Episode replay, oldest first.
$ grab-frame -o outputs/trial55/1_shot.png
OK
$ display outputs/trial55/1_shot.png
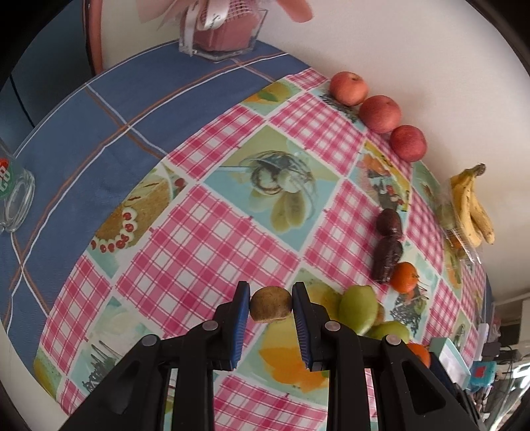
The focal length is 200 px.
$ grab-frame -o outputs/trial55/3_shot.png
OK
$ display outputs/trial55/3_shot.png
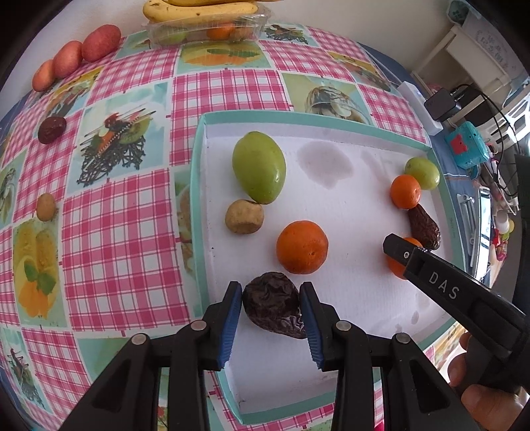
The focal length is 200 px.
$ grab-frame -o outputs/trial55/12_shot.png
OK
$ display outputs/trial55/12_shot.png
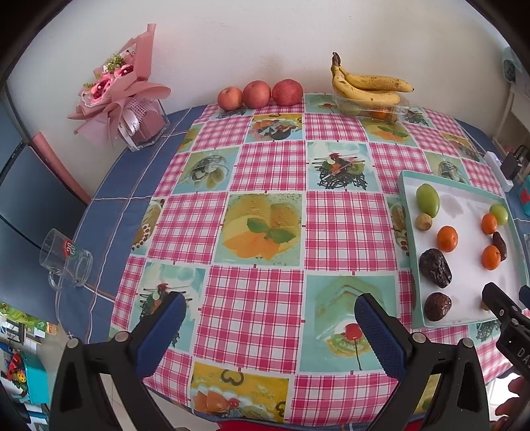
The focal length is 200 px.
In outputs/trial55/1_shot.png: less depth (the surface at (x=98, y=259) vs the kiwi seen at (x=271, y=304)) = the kiwi seen at (x=271, y=304)
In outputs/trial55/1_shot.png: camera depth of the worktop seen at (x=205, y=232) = 6.8 inches
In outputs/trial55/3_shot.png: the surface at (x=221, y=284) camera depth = 5.4 inches
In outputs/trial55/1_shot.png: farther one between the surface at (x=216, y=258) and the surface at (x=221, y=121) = the surface at (x=221, y=121)
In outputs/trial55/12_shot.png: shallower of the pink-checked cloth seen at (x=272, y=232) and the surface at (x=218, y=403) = the surface at (x=218, y=403)
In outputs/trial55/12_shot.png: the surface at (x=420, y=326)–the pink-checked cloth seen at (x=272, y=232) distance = 8.9 inches
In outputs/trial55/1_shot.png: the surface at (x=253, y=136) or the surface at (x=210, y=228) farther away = the surface at (x=253, y=136)
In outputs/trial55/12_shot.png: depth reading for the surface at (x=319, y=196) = 11.5 inches
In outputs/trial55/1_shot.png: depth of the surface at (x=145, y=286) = 5.6 inches
